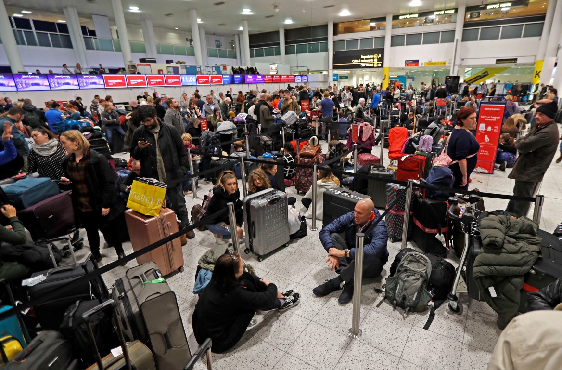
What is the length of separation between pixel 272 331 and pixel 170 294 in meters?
1.19

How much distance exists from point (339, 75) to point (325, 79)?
419cm

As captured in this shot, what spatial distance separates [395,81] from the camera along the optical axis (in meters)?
28.0

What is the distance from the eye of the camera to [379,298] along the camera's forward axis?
334 centimetres

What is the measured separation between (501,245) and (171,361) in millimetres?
2894

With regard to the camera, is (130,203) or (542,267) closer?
(542,267)

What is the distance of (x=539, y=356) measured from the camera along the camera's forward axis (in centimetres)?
97

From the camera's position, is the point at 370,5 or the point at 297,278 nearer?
the point at 297,278

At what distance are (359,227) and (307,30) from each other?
31.8 meters

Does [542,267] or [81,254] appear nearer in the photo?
[542,267]

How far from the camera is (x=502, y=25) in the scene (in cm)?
2222

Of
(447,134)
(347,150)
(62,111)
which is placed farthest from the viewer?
(62,111)

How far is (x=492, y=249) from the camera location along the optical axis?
2.60 meters

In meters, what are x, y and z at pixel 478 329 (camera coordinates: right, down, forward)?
(1.89, 1.39, 2.87)

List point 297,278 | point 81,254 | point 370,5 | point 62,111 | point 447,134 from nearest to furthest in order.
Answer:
point 297,278 → point 81,254 → point 447,134 → point 62,111 → point 370,5

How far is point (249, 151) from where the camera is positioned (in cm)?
750

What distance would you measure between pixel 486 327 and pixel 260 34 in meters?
36.0

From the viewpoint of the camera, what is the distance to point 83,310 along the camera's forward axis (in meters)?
2.41

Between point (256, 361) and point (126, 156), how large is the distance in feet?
31.9

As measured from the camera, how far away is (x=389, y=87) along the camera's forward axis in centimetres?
2247

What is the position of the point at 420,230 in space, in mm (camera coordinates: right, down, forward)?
(1908, 623, 4086)

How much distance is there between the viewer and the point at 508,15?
2202 centimetres

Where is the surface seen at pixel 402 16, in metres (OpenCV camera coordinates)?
(10.52, -14.66, 25.94)
